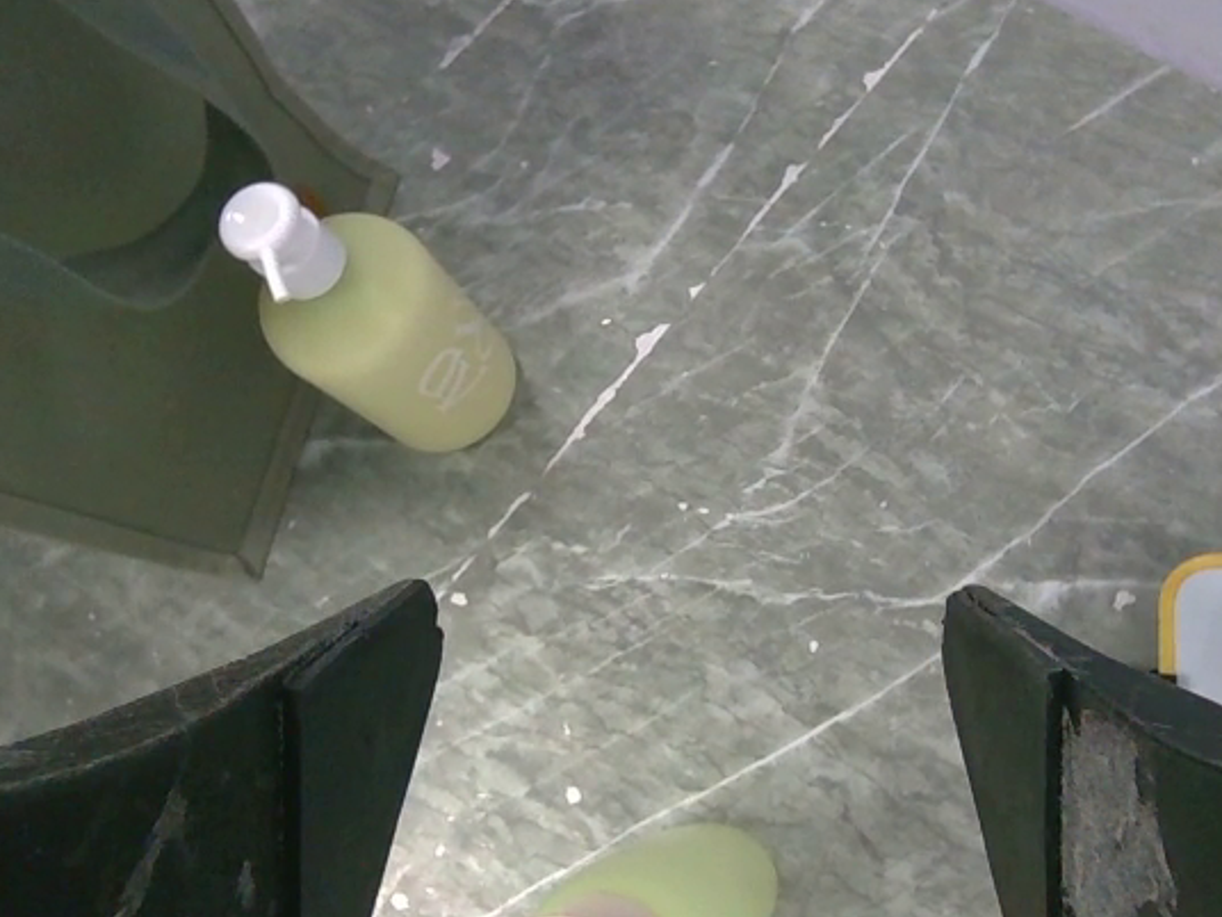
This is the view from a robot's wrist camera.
width across the white cap at 267,229: 1in
sensor-to-white cap at 267,229 distance: 13in
